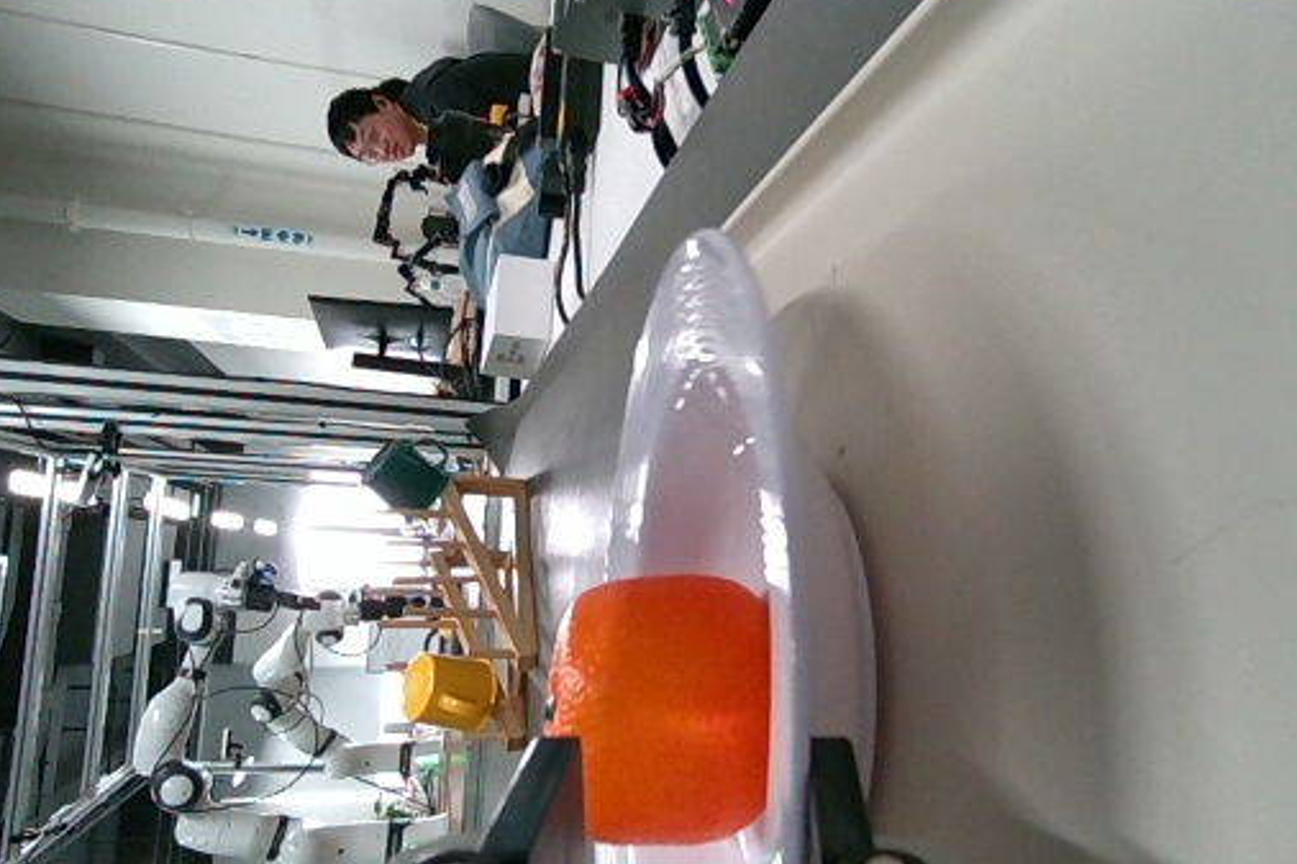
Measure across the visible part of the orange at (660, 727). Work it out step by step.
Physical span ~ 6.2 cm
Opposite edges: (660, 575), (660, 844)
Span in pixels = 844 - 575 = 269 px
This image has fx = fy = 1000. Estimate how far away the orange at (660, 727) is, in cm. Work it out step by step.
Distance from the camera = focal length * physical span / span in pixels = 1000 * 6.2 / 269 = 23.0 cm
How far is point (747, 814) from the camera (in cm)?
22.4
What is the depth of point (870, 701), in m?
0.20
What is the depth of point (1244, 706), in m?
0.11
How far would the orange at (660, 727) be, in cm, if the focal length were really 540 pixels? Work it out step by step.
Distance from the camera = focal length * physical span / span in pixels = 540 * 6.2 / 269 = 12.4 cm
